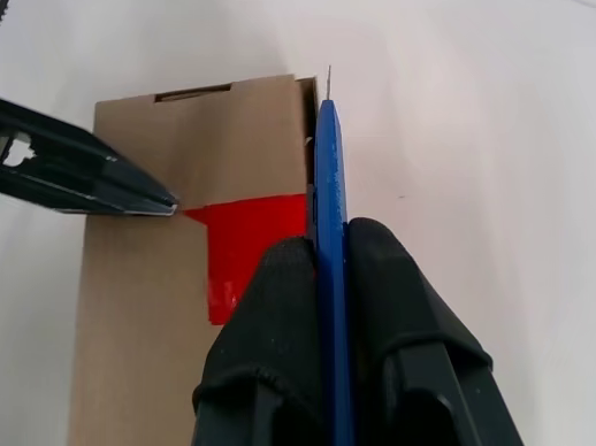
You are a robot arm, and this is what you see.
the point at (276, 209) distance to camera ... 15 centimetres
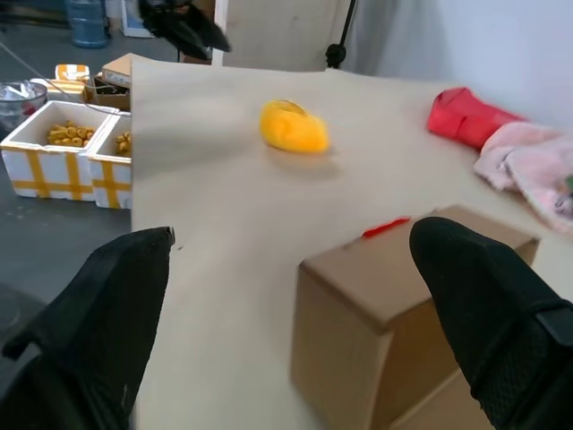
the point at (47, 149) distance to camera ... 119 centimetres
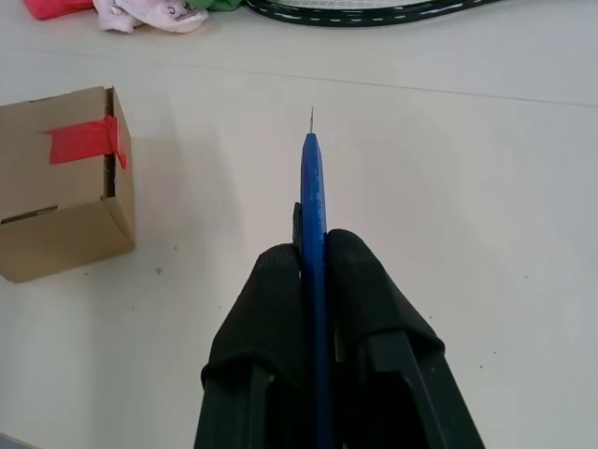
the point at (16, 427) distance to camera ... 21 centimetres
